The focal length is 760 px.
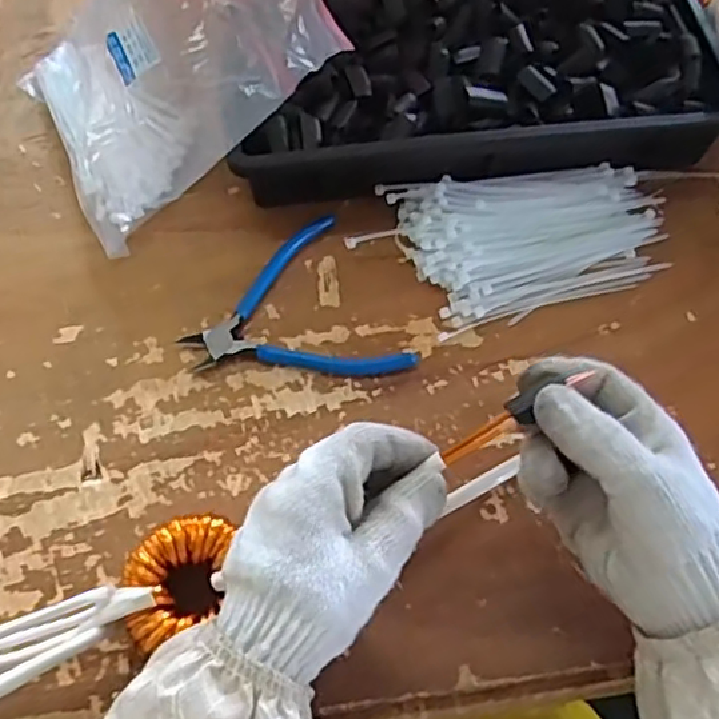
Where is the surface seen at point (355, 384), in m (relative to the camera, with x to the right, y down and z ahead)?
(-0.003, 0.016, 0.498)

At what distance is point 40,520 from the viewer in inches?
17.68

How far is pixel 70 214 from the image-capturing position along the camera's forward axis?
0.554 m

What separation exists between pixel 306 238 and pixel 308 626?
0.296 metres

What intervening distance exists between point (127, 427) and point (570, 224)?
33.7 centimetres

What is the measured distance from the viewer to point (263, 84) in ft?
1.609

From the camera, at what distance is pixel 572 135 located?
52.1cm

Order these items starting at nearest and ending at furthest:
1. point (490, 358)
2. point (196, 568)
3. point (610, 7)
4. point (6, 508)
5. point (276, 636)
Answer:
1. point (276, 636)
2. point (196, 568)
3. point (6, 508)
4. point (490, 358)
5. point (610, 7)

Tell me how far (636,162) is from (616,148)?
0.027m

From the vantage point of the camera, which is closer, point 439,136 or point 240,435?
point 240,435

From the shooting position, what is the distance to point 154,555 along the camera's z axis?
39.6 centimetres

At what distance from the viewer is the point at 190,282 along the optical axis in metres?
0.530

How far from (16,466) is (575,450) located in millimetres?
330

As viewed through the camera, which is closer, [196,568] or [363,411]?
[196,568]

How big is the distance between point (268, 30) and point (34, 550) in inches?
13.65

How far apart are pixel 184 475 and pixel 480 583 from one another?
0.187 metres

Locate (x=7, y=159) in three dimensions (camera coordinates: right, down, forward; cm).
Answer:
(-27.2, -15.4, 57.6)

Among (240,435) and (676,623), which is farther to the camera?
(240,435)

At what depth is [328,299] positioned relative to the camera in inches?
20.82

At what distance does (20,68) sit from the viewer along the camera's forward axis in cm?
61.7

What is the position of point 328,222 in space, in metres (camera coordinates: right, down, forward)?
(-0.023, -0.101, 0.554)

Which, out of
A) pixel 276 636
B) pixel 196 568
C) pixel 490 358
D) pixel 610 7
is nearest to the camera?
pixel 276 636

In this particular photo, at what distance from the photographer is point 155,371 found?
496mm
